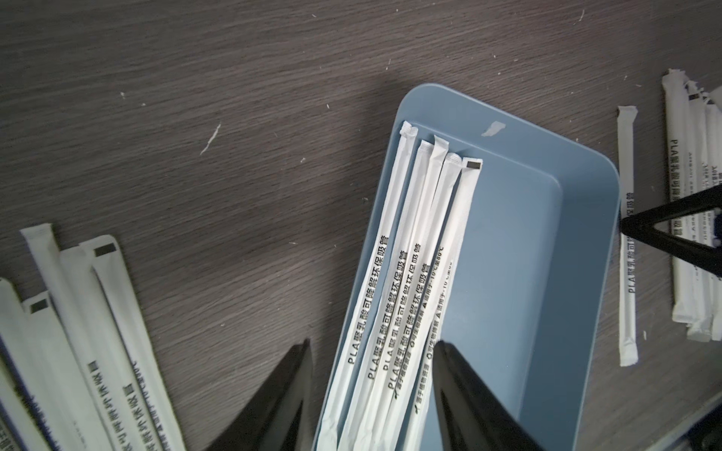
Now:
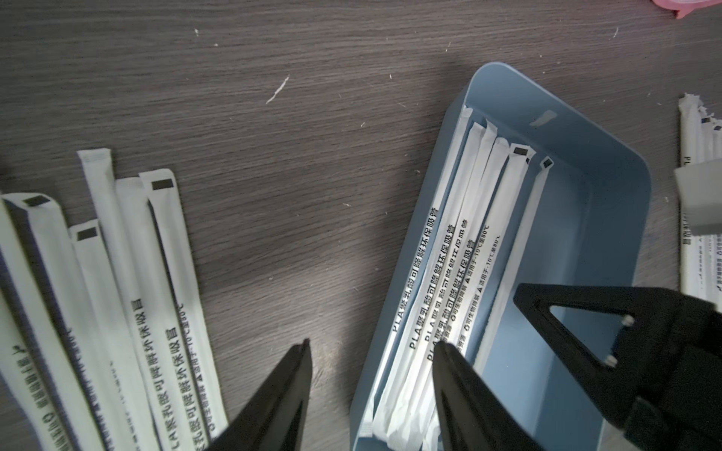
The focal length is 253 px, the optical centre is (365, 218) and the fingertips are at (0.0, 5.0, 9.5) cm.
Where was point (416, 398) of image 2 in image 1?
[379, 426]
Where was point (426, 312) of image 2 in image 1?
[383, 342]
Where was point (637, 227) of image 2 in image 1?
[607, 230]
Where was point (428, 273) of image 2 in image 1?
[383, 302]
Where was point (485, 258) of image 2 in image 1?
[441, 281]
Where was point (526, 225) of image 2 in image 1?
[486, 240]
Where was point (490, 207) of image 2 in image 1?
[444, 228]
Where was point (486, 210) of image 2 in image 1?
[440, 231]
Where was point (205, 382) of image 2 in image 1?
[166, 431]
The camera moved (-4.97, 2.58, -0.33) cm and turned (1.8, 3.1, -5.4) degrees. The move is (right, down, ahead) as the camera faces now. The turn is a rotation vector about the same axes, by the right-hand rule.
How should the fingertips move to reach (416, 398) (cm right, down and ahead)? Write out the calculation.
Same point in image 1: (379, 426)
Lens distortion: small
With the camera's turn undone = (379, 426) rotated by (-1.8, -3.1, 5.4) degrees = (345, 440)
Shift in x = 345 − 416 = -71 px
Pixels from centre = 345 − 365 = -20 px
Depth = (focal length × move right − pixels from centre × move ahead) / shift = (253 × (-4.97) − (-20) × (-0.33)) / (-71) = (-1257.41 − 6.6) / (-71) = -1264.01 / (-71) = 17.8 cm
Right of the camera ≈ 3.6 cm
Down from the camera ≈ 11.9 cm
Offset = (right, down, depth) − fingertips = (3.6, 11.9, 17.8) − (0.0, 5.0, 9.5) = (3.6, 6.9, 8.3) cm
Between the fingers? no
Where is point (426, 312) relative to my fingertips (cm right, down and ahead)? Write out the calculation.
Same point in image 1: (383, 342)
Lens distortion: small
With the camera's turn undone = (383, 342) rotated by (-1.8, -3.1, 5.4) degrees = (357, 352)
Shift in x = 357 − 426 = -69 px
Pixels from centre = 357 − 365 = -8 px
Depth = (focal length × move right − pixels from centre × move ahead) / shift = (253 × (-4.97) − (-8) × (-0.33)) / (-69) = (-1257.41 − 2.64) / (-69) = -1260.05 / (-69) = 18.3 cm
Right of the camera ≈ 4.5 cm
Down from the camera ≈ 6.4 cm
Offset = (right, down, depth) − fingertips = (4.5, 6.4, 18.3) − (0.0, 5.0, 9.5) = (4.5, 1.4, 8.8) cm
Between the fingers? no
